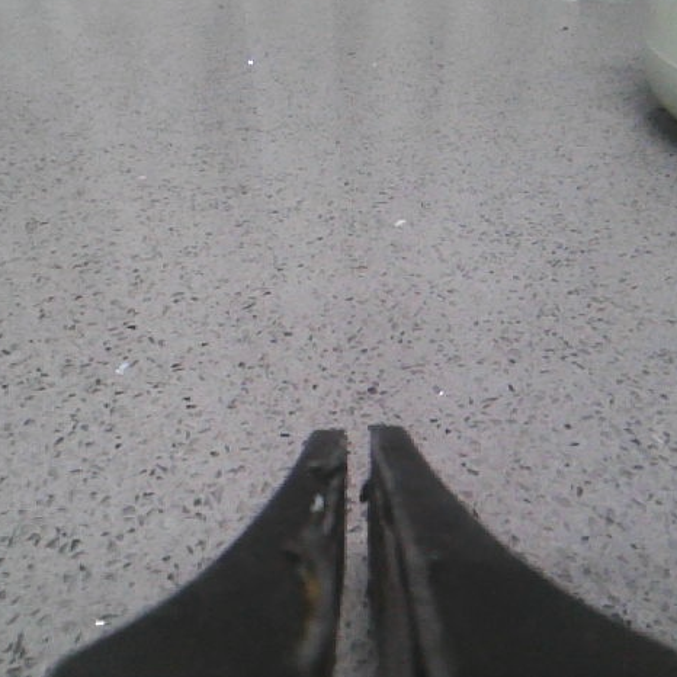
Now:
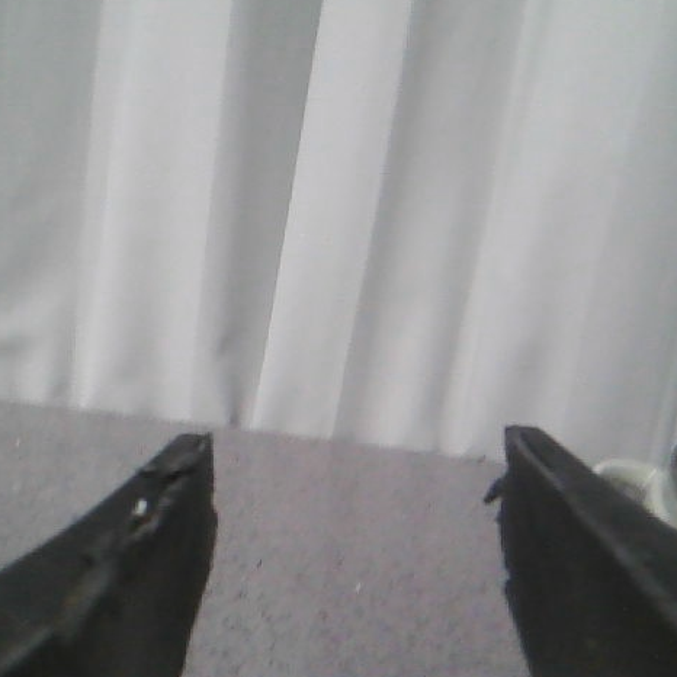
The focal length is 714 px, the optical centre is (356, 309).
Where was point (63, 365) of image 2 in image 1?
out of view
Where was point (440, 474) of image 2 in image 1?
[458, 10]
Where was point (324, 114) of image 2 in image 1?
out of view
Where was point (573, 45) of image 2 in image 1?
out of view
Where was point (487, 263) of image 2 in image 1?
out of view
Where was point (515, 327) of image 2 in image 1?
out of view
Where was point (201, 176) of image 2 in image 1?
out of view
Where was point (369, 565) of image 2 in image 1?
[384, 59]
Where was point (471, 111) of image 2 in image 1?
out of view
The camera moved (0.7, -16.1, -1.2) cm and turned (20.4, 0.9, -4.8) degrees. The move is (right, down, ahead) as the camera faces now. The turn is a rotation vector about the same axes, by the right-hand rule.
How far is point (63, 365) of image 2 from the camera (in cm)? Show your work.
Same point in image 1: out of view, so can't triangulate
Estimated depth: about 67.9 cm
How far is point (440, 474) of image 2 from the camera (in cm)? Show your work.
Same point in image 1: (458, 10)
Lens distortion: small
With the camera's turn undone = (458, 10) rotated by (-20.4, -0.9, 4.8) degrees = (452, 288)
Parallax in y = 288 - 474 = -186 px
Pixels from centre = 288 - 309 = -21 px
Depth = (focal length * move down - pixels from centre * move ahead) / parallax = (714 * (-16.1) - (-21) * (-1.2)) / (-186) = (-11495.4 - 25.2) / (-186) = -11520.6 / (-186) = 61.9 cm
